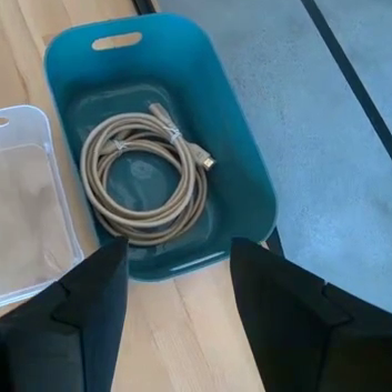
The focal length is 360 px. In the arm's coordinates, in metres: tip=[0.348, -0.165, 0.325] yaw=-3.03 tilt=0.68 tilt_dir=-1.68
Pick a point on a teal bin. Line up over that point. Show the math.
Teal bin: pixel (232, 190)
Spot straight below the gripper: (108, 289)
Gap right in the image: about 0.141 m
Gap up in the image: about 0.114 m
Image right, in the arm's axes = (cos(yaw), sin(yaw)) = (cos(-3.03), sin(-3.03)) = (-0.994, -0.111)
Image up, in the arm's axes = (-sin(yaw), cos(yaw)) = (0.111, -0.994)
Move = gap right * image right + gap up * image up = 0.141 * (-0.994, -0.111) + 0.114 * (0.111, -0.994) = (-0.127, -0.129) m
Target = tip + move = (0.348, -0.165) + (-0.127, -0.129) = (0.221, -0.294) m
Distance to move = sqrt((-0.127)^2 + (-0.129)^2) = 0.181 m
Lined up before moving (within 0.02 m)? 0.181 >= 0.02, so no
